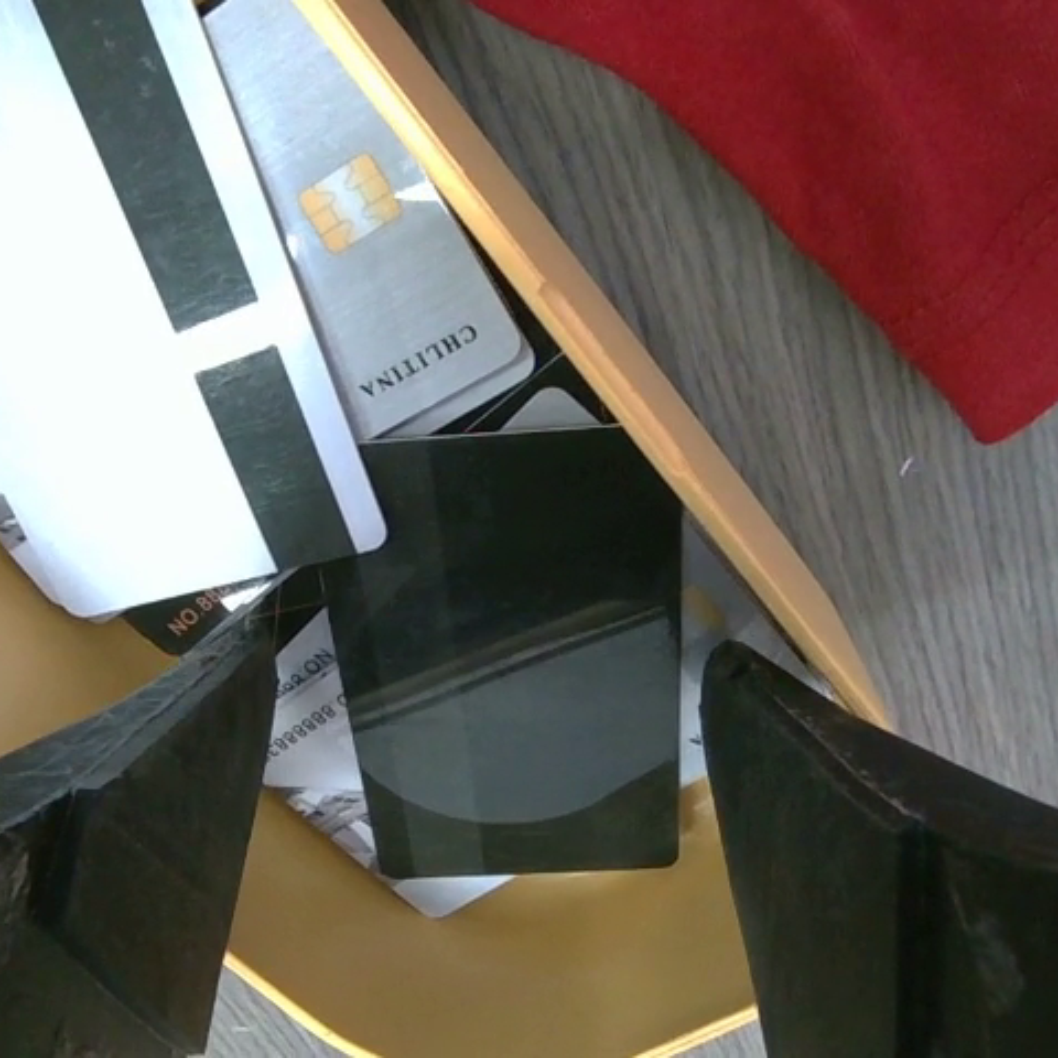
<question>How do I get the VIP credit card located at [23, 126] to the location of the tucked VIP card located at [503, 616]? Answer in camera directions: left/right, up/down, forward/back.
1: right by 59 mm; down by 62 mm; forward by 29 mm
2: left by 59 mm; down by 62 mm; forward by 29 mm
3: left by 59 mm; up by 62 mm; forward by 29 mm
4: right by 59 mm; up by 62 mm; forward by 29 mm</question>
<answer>1</answer>
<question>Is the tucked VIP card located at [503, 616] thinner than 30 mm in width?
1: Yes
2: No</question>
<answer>2</answer>
